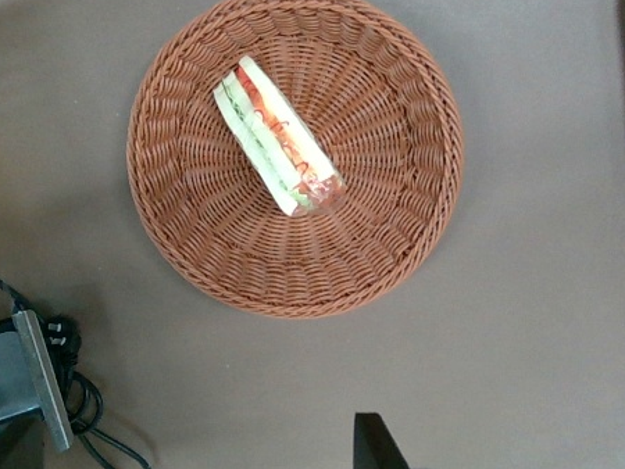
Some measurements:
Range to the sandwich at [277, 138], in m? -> ~0.416 meters
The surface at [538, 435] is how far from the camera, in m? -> ~0.615 meters
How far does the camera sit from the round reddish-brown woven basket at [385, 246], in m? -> ~0.517 meters
